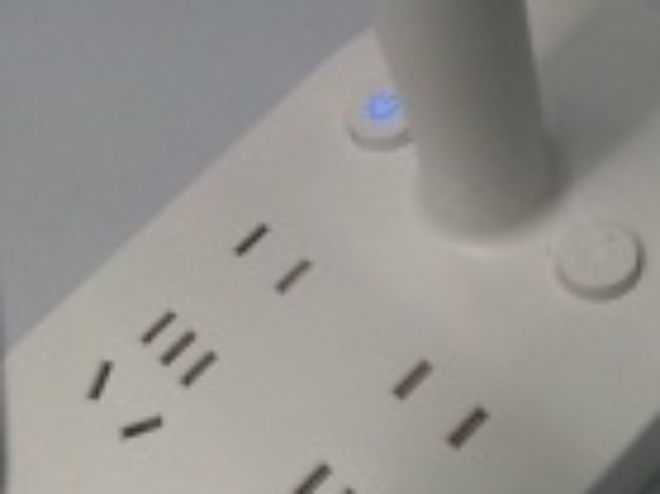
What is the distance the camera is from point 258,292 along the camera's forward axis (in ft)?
0.62

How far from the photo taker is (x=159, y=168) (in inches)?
9.86

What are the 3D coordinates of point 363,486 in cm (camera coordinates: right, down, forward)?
(0.5, 3.8, 16.5)

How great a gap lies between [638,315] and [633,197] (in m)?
0.02

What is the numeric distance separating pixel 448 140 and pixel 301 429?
0.177ft

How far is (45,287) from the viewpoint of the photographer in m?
0.24

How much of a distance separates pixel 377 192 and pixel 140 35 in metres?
0.11

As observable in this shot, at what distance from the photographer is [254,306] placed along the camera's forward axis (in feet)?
0.61

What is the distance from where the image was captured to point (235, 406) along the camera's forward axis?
179 millimetres

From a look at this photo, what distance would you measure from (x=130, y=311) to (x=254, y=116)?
2.87 inches

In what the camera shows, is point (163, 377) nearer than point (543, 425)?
No

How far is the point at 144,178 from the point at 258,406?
0.09m

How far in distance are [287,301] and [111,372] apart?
0.115ft

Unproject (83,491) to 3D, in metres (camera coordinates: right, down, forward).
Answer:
(-0.043, 0.043, 0.179)

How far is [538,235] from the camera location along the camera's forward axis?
178mm

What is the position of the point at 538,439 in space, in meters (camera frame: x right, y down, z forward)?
(0.033, 0.030, 0.161)

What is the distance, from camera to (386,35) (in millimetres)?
147

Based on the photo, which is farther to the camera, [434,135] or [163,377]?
[163,377]

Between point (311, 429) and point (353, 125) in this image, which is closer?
point (311, 429)

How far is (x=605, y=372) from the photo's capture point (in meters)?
0.16

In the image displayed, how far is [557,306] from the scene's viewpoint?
17.1cm
